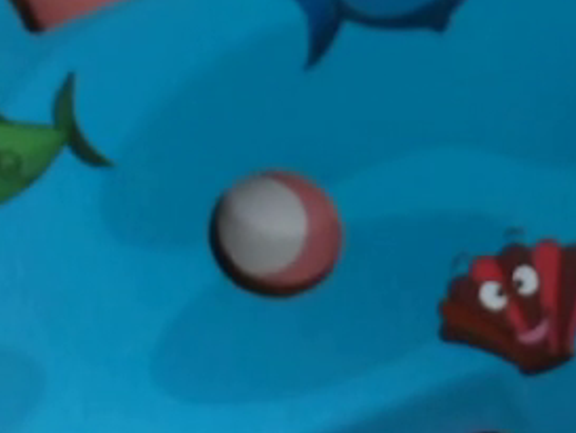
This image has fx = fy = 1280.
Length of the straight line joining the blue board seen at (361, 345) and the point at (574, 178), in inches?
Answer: Roughly 1.0 in.
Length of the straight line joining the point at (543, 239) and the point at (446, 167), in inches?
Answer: Roughly 0.5 in.
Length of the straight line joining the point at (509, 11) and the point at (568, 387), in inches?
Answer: Roughly 1.4 in.
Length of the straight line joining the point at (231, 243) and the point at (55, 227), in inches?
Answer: Roughly 0.6 in.
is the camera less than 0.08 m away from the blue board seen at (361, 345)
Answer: No
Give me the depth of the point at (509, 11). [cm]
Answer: About 11.4 cm.
